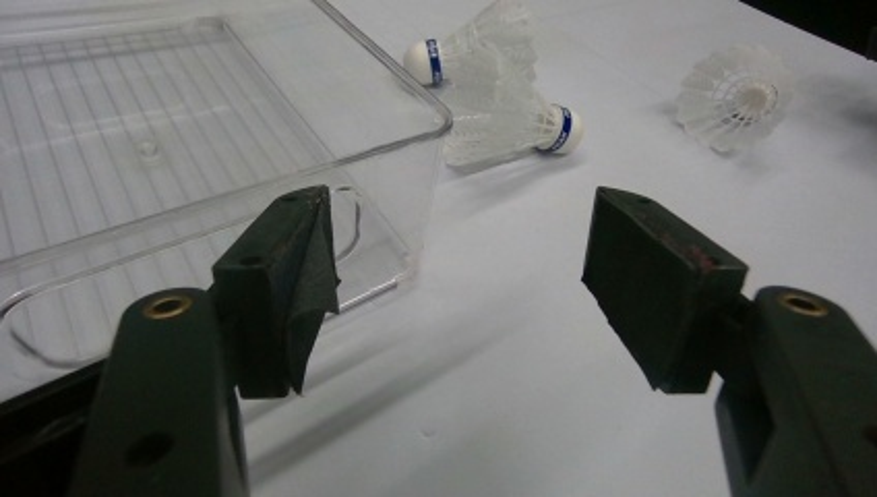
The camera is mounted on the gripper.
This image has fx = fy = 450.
Input: Width of the white shuttlecock at (735,96) please. (in millimeters) Just the number.
Output: 62
